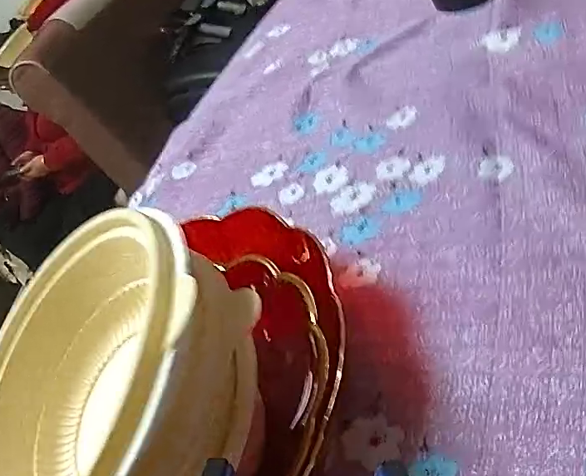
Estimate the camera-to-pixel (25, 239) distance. 189.0 centimeters
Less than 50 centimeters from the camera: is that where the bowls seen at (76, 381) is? yep
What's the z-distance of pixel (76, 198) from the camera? 162.9 centimeters
